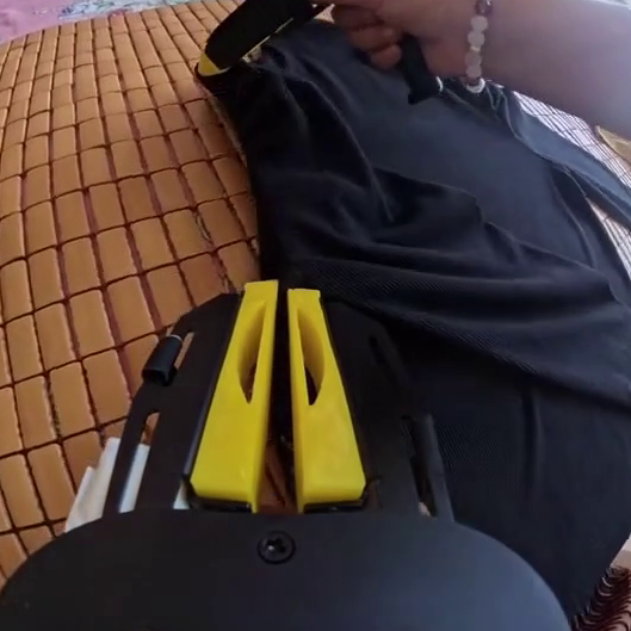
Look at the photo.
Compare the depth of pixel x=571, y=210 and pixel x=109, y=76. Which is farther?
Options: pixel x=109, y=76 | pixel x=571, y=210
pixel x=571, y=210
depth of pixel x=162, y=143
Options: 216 millimetres | 120 millimetres | 388 millimetres | 67 millimetres
216 millimetres
Pixel x=149, y=129 is how far from the camera?
Options: 218 millimetres | 1369 millimetres | 402 millimetres | 742 millimetres
218 millimetres
Where along the depth axis is pixel x=533, y=433, counting from the camera?
Options: 110 millimetres | 201 millimetres
201 millimetres
